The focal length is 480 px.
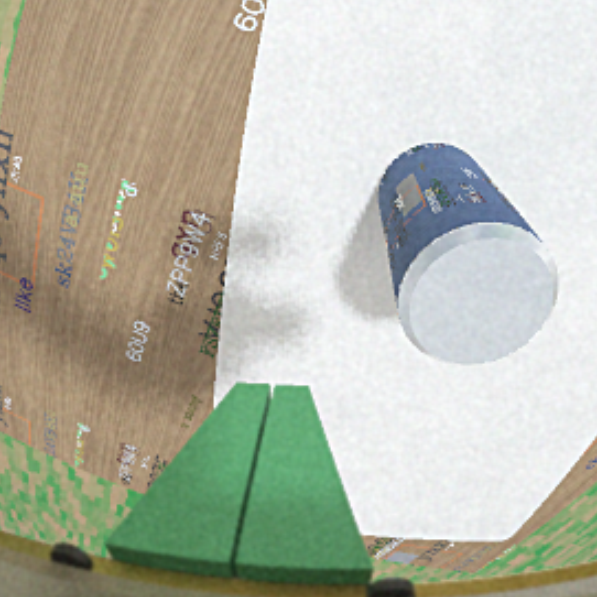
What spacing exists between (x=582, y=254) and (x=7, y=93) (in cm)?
40.3

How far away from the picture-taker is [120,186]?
11.43 inches

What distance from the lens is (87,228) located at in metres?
0.309

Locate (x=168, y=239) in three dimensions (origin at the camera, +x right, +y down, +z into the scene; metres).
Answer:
(-0.086, -0.039, 0.309)

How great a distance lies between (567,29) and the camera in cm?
21.1

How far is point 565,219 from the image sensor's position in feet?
0.900

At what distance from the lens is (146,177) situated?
0.938 ft

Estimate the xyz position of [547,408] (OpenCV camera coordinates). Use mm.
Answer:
(212, 97, 366)

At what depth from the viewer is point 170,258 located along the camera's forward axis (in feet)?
1.040

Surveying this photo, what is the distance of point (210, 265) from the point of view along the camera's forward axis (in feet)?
1.041

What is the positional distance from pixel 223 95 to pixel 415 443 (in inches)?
12.41

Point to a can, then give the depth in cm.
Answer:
(461, 258), 16.3 cm

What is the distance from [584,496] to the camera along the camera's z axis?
195.8 centimetres

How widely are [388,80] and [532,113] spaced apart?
0.087m
